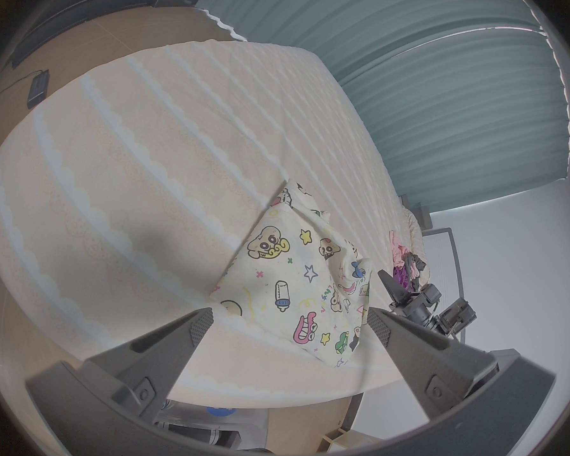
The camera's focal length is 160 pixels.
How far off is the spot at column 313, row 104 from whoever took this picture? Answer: Approximately 44.9 cm.
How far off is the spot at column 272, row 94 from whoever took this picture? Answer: Approximately 31.2 cm.
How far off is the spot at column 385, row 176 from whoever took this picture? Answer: Approximately 105.0 cm.
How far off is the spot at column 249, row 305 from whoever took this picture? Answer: Approximately 16.4 cm.
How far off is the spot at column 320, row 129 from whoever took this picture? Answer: Approximately 43.3 cm.
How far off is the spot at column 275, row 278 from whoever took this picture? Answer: Approximately 18.2 cm.
